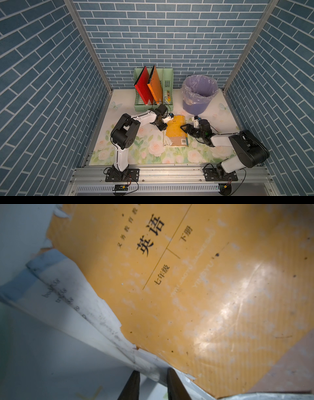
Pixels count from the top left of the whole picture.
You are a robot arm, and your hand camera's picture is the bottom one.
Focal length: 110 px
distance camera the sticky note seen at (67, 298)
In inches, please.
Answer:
3.1 in
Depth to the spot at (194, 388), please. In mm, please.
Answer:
93 mm
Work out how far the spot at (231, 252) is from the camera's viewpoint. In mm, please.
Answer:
70 mm
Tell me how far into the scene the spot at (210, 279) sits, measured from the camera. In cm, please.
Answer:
7.5 cm
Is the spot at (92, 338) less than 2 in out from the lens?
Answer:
no
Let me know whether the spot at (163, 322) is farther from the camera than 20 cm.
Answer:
no
